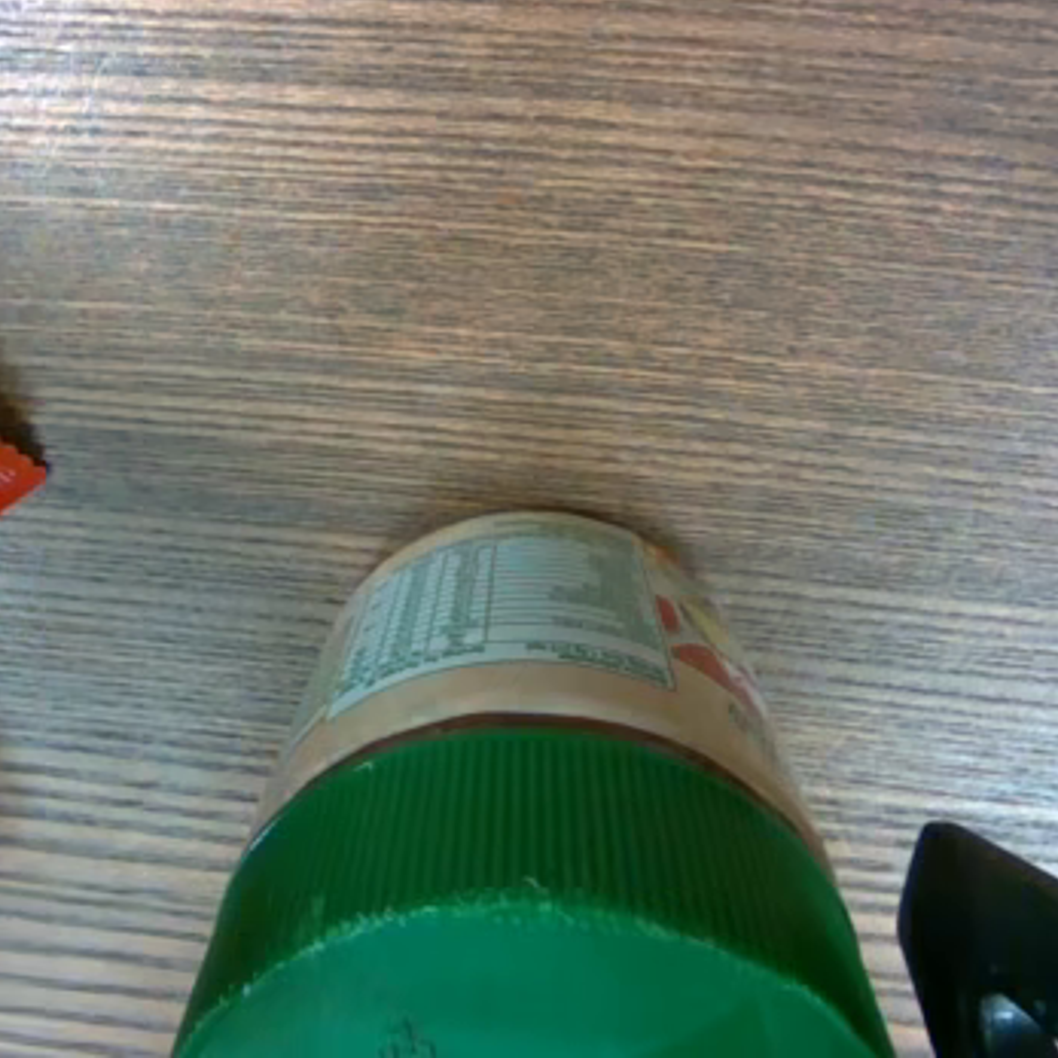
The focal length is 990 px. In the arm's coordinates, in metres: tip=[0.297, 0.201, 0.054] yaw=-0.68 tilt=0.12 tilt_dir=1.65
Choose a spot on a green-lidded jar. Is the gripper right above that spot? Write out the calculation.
Green-lidded jar: pixel (535, 885)
Spot straight below the gripper: (424, 870)
Offset right in the picture ≈ 0.010 m
Offset up in the picture ≈ 0.011 m
Picture right, in the arm's axes = (cos(yaw), sin(yaw)) = (cos(-0.68), sin(-0.68)) = (0.778, -0.629)
Picture up, in the arm's axes = (-sin(yaw), cos(yaw)) = (0.629, 0.778)
Move = offset right × picture right + offset up × picture up = 0.010 × (0.778, -0.629) + 0.011 × (0.629, 0.778) = (0.015, 0.002) m
New position = tip + move = (0.297, 0.201) + (0.015, 0.002) = (0.312, 0.203) m
Distance to move = √(0.015² + 0.002²) = 0.015 m
Lined up (within 0.02 m)? 0.015 < 0.02, so yes
